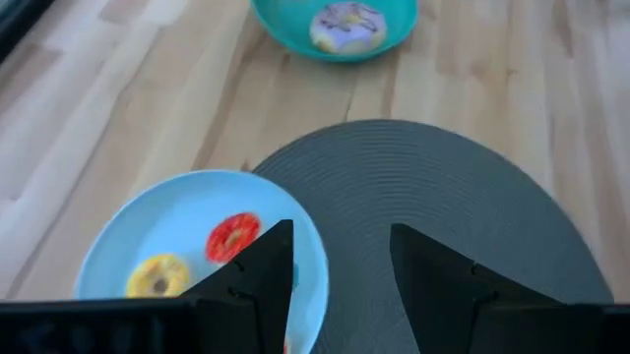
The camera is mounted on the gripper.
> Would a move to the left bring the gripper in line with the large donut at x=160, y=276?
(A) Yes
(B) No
(A) Yes
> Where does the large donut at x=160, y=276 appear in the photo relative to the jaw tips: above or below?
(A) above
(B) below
(B) below
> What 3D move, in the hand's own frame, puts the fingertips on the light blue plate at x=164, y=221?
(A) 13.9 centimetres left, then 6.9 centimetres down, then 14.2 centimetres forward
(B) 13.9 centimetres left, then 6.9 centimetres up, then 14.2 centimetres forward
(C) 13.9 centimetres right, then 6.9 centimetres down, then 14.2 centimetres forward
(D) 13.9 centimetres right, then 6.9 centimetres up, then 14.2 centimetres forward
(A) 13.9 centimetres left, then 6.9 centimetres down, then 14.2 centimetres forward
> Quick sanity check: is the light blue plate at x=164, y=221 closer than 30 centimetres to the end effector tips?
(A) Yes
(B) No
(A) Yes
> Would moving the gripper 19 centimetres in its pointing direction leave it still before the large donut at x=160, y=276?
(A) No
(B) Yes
(A) No
